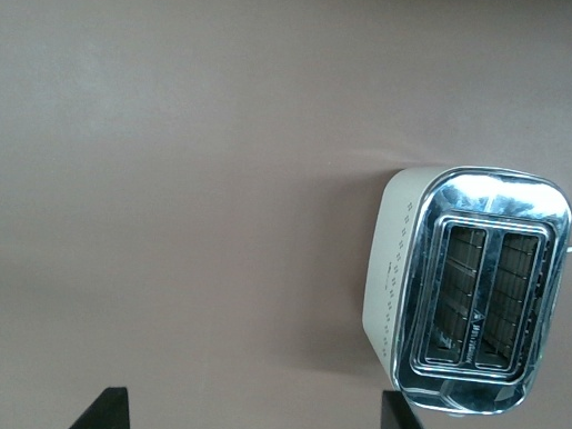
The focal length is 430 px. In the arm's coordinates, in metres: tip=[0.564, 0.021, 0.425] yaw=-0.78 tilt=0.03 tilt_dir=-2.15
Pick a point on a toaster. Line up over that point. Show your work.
Toaster: pixel (470, 240)
Spot straight below the gripper: (274, 241)
Offset right in the image ~ 0.197 m
Offset up in the image ~ 0.020 m
Image right, in the arm's axes = (cos(yaw), sin(yaw)) = (cos(-0.78), sin(-0.78)) = (0.711, -0.703)
Image up, in the arm's axes = (-sin(yaw), cos(yaw)) = (0.703, 0.711)
Move = offset right * image right + offset up * image up = 0.197 * (0.711, -0.703) + 0.020 * (0.703, 0.711) = (0.154, -0.124) m
Target = tip + move = (0.564, 0.021) + (0.154, -0.124) = (0.718, -0.103) m
Length of the move = sqrt(0.154**2 + (-0.124)**2) = 0.198 m
Lined up before the move (within 0.02 m)? 0.198 >= 0.02, so no
